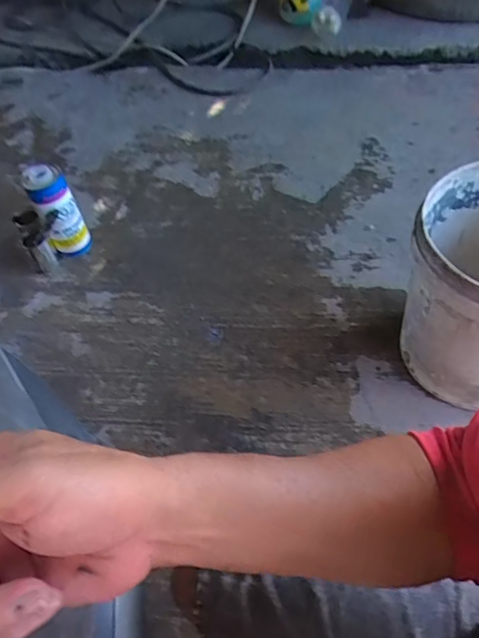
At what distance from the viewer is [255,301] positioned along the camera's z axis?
105.6 centimetres

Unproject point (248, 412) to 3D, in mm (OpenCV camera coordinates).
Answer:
(15, 165, 907)

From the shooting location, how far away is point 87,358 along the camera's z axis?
1006 mm

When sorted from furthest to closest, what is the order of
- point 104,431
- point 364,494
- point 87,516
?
point 104,431 → point 364,494 → point 87,516

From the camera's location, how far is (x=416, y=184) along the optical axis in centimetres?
123.2

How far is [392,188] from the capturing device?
123.5 cm

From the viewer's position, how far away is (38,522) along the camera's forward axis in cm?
21.2

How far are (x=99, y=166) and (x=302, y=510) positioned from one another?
50.78 inches

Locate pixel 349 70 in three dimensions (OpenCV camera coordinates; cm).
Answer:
(35.3, -80.1, 164.7)

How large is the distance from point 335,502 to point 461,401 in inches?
25.58

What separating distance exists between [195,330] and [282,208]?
0.390m

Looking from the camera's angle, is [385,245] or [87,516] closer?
[87,516]

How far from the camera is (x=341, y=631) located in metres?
0.457

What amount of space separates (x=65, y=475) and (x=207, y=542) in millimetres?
88

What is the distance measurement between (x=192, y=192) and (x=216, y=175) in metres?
0.078

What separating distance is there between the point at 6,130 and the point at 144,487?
1.536 meters

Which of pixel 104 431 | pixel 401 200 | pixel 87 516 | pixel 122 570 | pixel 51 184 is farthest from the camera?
pixel 401 200

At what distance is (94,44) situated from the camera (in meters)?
1.733

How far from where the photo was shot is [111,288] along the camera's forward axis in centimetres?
110.0

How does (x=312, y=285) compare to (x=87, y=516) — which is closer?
(x=87, y=516)

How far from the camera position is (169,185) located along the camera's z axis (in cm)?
129.1

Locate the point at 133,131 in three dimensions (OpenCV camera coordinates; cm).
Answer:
(-30.3, -53.8, 146.3)

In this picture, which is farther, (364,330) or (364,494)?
(364,330)
